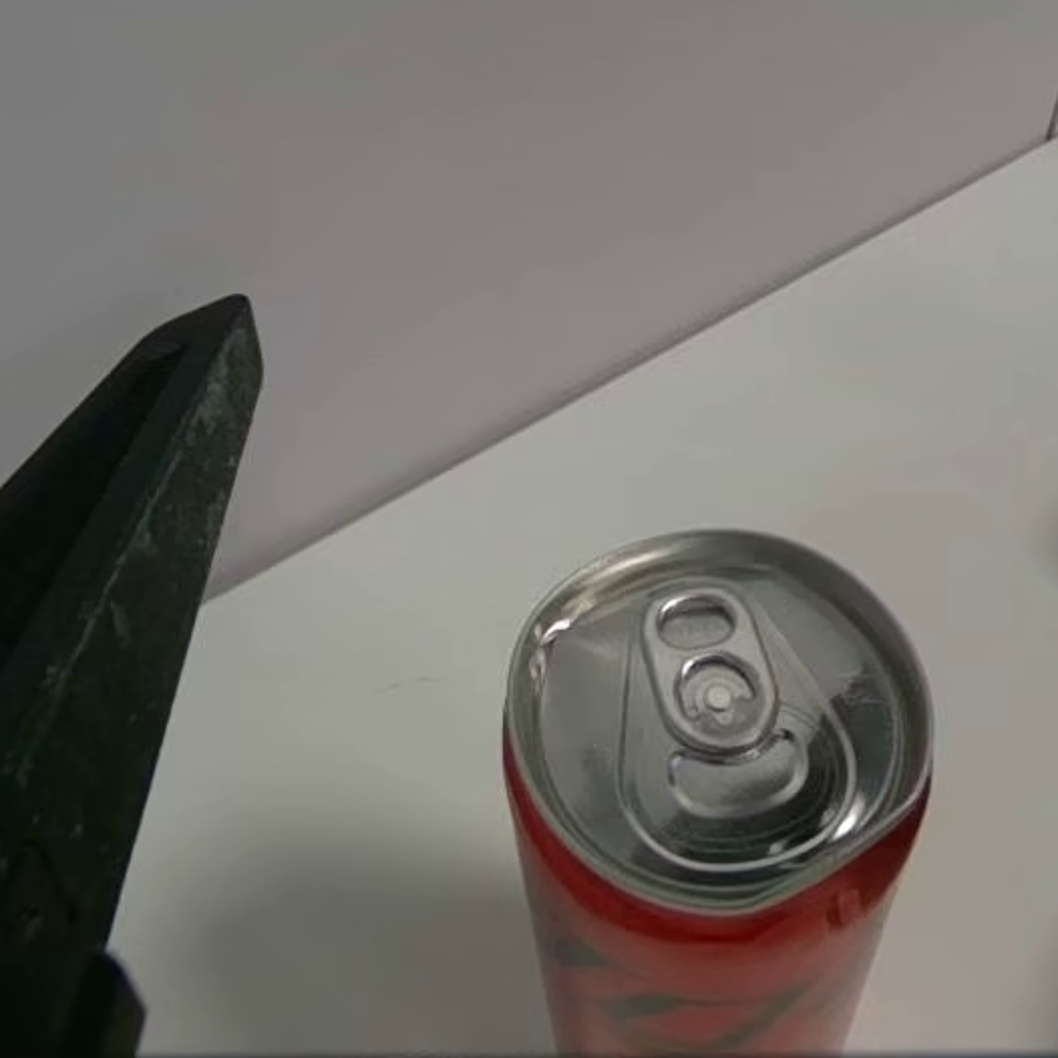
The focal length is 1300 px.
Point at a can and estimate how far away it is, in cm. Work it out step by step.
Location: (719, 692)
Edges: (507, 793), (926, 793)
Size in the image = 926 − 507 = 419 px
Real size ≈ 5.3 cm
Depth = focal length × real size ÷ size in the image = 1300 × 5.3 ÷ 419 = 16.4 cm
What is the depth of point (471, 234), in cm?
34.3
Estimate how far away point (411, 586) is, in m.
0.365
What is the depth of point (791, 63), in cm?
37.9
